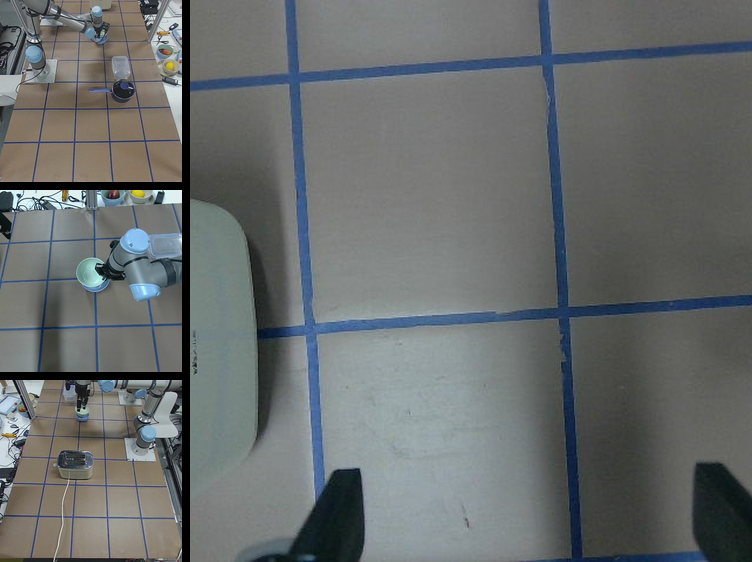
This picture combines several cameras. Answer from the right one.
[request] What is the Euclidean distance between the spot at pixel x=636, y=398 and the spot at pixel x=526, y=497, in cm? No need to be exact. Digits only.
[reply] 14
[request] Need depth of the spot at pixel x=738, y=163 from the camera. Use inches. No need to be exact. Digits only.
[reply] 20
